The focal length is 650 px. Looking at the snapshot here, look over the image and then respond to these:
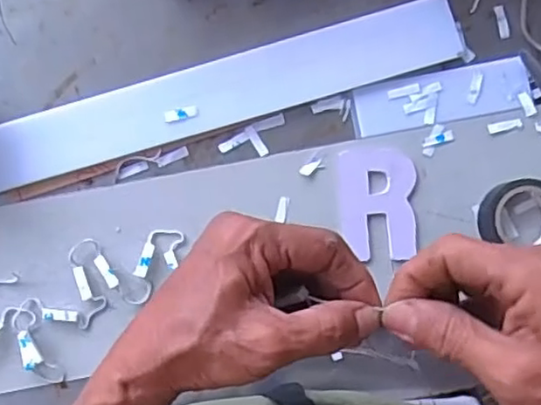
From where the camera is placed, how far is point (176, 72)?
48.9 cm

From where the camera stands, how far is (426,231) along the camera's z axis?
49.9 cm

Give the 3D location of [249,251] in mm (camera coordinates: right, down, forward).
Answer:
(-10, 23, 300)

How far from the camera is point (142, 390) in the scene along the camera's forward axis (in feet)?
0.960

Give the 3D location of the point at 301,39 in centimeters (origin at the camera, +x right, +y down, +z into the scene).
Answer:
(2.2, -12.4, 50.5)

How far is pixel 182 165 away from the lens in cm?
49.1

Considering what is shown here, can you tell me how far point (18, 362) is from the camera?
0.457m

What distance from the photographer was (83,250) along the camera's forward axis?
0.469 metres

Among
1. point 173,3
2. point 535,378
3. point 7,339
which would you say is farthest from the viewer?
point 173,3

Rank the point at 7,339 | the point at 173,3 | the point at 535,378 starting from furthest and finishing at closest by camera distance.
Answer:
the point at 173,3
the point at 7,339
the point at 535,378

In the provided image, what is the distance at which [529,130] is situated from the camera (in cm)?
51.4

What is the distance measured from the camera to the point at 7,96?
1.585ft

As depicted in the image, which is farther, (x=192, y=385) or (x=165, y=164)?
(x=165, y=164)

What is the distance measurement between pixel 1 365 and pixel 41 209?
0.119m

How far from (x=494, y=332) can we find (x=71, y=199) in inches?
12.34

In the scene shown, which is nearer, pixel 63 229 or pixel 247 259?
pixel 247 259

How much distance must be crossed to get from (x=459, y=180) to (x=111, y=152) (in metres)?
0.265

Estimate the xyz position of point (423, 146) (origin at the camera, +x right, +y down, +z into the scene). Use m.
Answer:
(0.115, -0.042, 0.505)

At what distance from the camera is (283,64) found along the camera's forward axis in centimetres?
50.2

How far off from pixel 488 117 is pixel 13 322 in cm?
39.0

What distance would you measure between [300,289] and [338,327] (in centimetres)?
3.5

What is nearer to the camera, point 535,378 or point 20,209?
point 535,378

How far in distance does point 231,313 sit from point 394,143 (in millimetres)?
255
